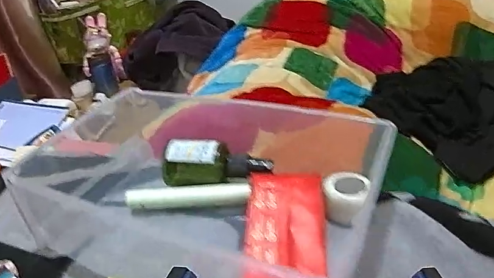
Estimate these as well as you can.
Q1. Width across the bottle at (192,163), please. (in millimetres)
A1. 35 mm

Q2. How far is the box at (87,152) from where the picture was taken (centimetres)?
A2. 29.8 cm

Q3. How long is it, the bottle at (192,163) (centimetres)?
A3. 9.3 cm

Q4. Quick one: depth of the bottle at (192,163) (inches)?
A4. 11.8 in

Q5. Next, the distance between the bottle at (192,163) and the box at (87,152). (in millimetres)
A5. 102 mm

